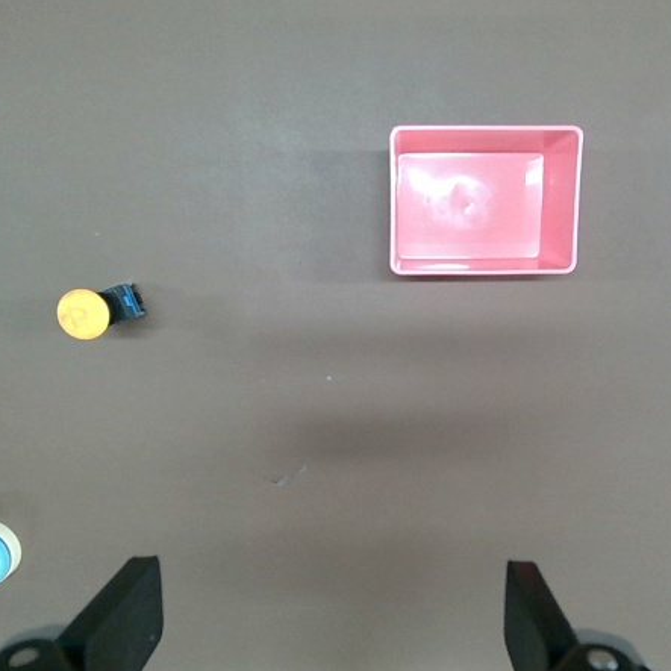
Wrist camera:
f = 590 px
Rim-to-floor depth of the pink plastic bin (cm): 6.8
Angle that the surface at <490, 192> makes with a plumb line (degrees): 89
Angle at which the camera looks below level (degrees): 81
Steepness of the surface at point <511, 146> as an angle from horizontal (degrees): 82
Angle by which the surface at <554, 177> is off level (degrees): 84
